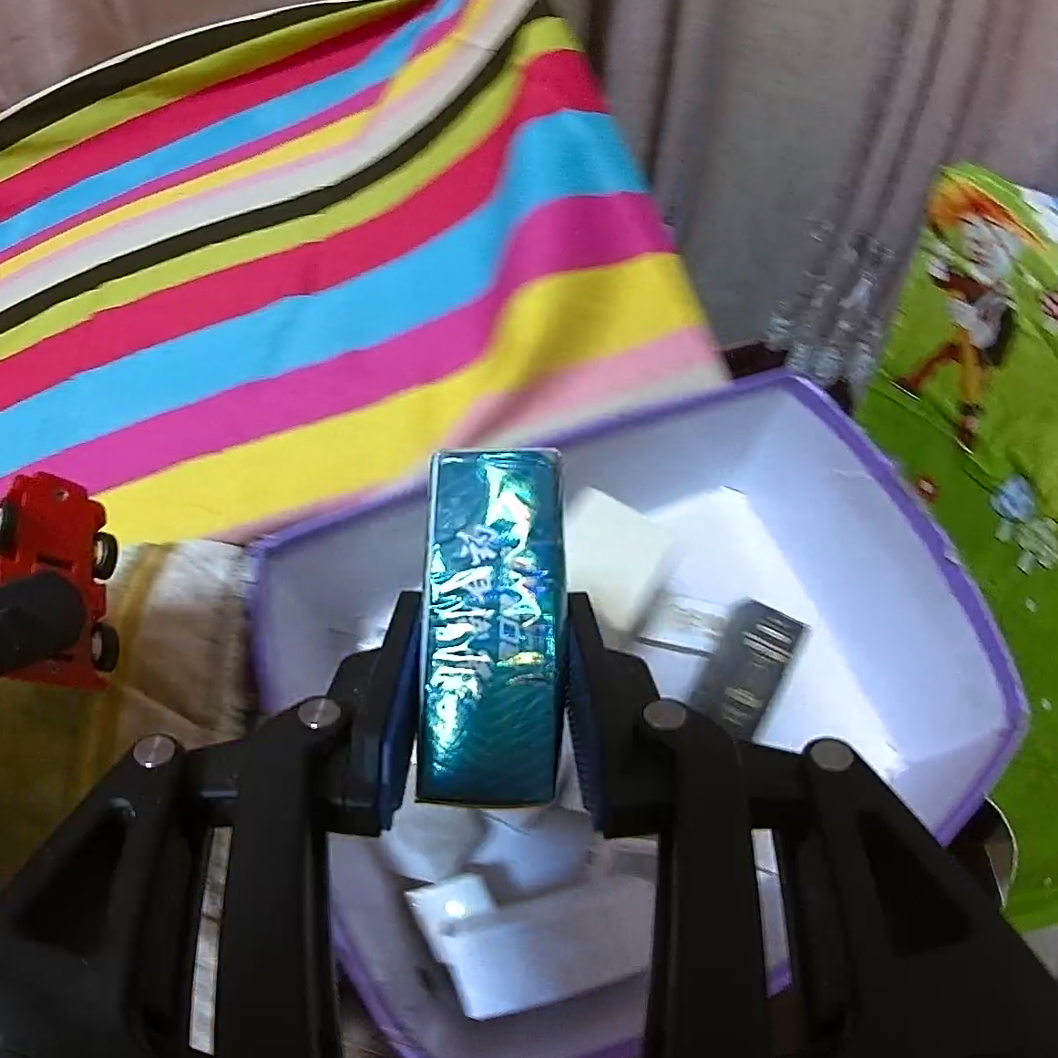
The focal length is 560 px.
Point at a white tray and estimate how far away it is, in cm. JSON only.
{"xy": [797, 516], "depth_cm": 31.5}
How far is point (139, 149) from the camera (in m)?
0.49
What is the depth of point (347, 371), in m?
0.28
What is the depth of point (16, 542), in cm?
9.6
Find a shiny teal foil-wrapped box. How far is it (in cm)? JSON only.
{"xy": [494, 611], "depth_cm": 9.6}
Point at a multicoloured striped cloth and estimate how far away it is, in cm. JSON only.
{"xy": [261, 261], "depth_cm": 35.1}
